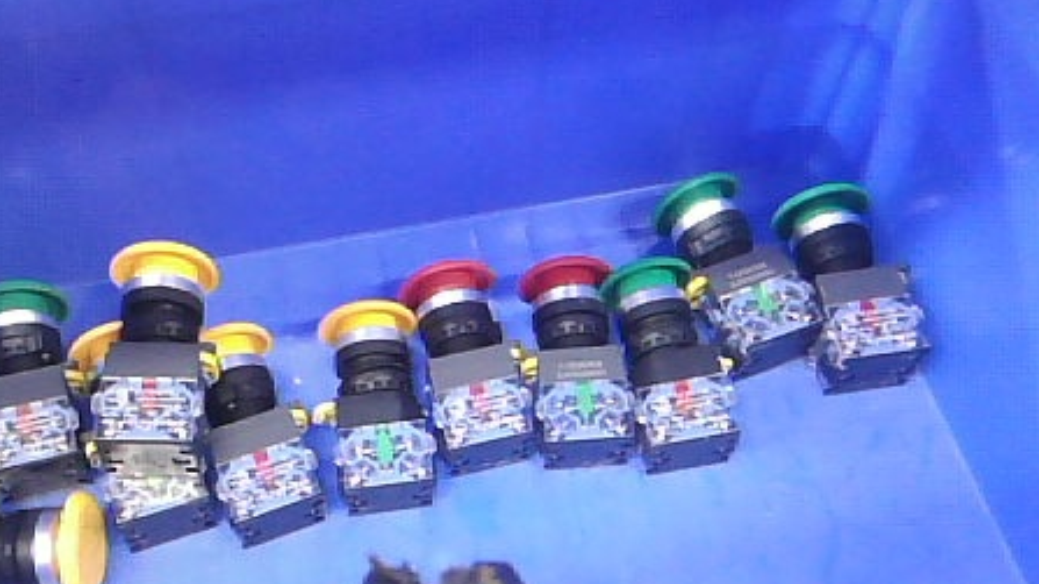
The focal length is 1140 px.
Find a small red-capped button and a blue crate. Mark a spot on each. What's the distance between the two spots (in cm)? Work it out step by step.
Small red-capped button: at (568, 268), depth ≈ 43.6 cm
Blue crate: at (335, 82), depth ≈ 40.7 cm
Difference across the image ≈ 10.7 cm
Depth difference = 43.6 - 40.7 = 2.9 cm
Straight-line distance = √(difference across the image² + depth difference²) = √(10.7² + 2.9²) = 11.1 cm
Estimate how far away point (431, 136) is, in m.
0.44
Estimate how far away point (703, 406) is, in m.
0.41
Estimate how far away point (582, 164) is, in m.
0.47
